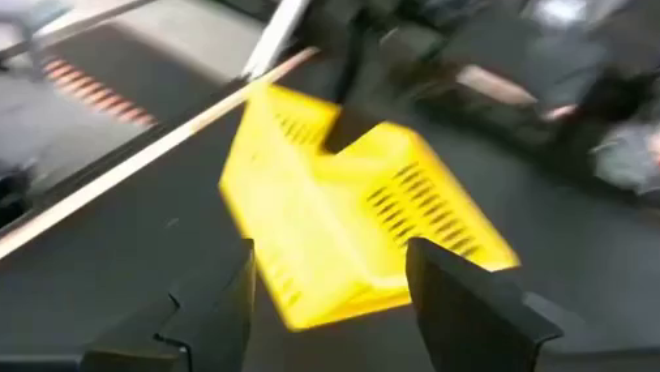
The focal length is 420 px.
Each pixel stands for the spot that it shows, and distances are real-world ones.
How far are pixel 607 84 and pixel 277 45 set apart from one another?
37.7 cm

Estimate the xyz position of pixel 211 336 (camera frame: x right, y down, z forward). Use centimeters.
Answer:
(-1.9, 2.4, 6.6)

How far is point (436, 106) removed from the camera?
0.57 meters

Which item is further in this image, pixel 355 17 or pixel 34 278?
pixel 34 278

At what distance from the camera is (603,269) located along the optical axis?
41.8cm

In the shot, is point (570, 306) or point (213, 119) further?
point (213, 119)

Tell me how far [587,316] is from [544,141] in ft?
0.71

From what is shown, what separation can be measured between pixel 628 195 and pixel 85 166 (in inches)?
22.51

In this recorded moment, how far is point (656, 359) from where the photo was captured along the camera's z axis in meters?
0.05

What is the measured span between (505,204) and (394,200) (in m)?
0.22

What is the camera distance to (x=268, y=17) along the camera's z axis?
641 mm

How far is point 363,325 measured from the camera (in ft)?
1.09

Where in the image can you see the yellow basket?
[343,219]

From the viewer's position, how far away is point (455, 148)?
1.689 feet

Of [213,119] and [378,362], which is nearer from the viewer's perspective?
[378,362]

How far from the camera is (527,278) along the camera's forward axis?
394 mm

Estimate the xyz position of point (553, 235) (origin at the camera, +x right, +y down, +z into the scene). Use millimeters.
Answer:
(224, 50, 440)

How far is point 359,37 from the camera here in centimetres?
23.0
